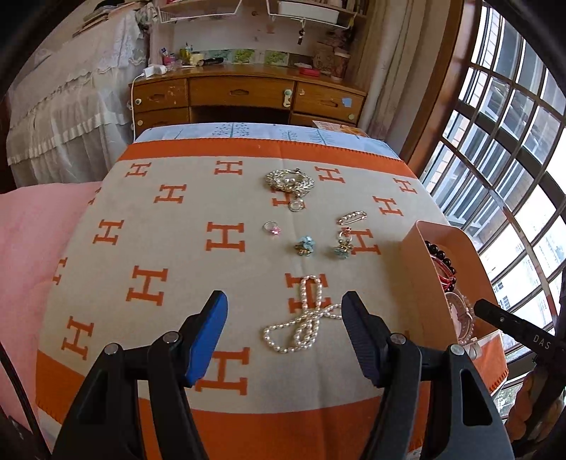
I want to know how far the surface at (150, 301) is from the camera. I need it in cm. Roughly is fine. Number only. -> 19
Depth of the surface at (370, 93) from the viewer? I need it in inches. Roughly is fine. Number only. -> 31
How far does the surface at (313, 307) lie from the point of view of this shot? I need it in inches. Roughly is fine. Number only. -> 8
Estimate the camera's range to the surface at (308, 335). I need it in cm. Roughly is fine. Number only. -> 19
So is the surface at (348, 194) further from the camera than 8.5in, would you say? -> Yes
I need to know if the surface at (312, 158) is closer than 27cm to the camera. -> No
